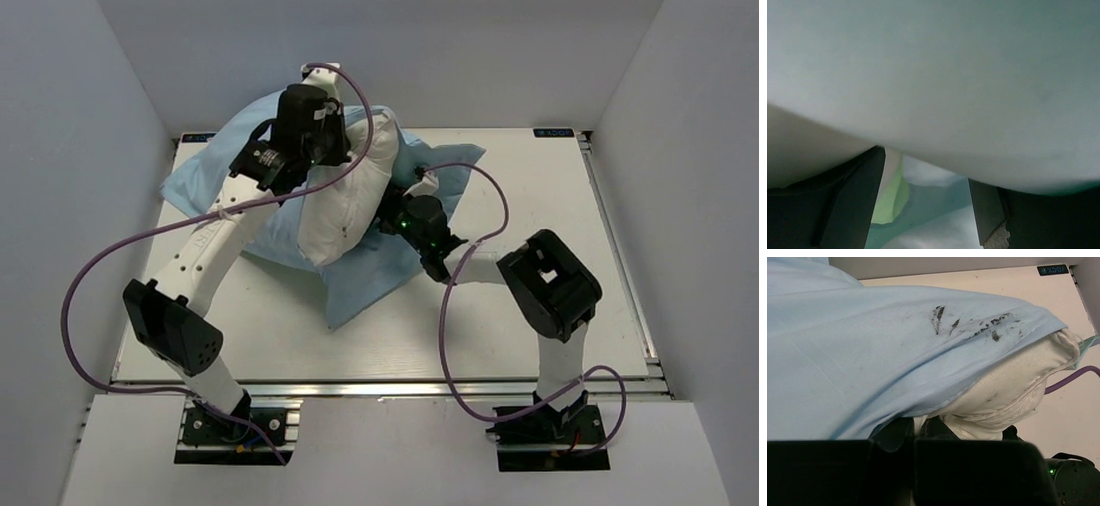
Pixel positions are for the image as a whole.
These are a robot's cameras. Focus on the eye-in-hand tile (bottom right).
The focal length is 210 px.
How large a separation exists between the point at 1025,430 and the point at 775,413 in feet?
1.624

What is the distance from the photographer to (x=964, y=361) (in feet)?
0.371

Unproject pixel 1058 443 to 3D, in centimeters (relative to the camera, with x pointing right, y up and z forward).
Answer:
(32.4, -15.2, 50.5)

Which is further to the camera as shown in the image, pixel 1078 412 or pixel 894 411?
pixel 1078 412

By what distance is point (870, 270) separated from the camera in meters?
0.479

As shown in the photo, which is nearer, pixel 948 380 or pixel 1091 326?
pixel 948 380

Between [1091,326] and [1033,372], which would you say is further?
[1091,326]

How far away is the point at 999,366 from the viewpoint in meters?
0.110

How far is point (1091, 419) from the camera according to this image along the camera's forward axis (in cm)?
53.7

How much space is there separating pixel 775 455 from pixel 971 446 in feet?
0.106

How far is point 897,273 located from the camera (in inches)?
20.07

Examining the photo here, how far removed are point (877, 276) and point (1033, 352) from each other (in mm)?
500

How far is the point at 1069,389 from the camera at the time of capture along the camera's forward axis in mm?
543

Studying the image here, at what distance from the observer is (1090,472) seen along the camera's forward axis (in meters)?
0.199

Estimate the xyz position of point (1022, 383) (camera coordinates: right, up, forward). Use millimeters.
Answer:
(53, 0, 117)

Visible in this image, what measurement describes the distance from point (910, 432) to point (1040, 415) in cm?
51.0

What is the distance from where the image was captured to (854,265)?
455 millimetres

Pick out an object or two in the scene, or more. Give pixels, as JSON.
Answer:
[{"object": "pillowcase", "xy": [861, 361]}]
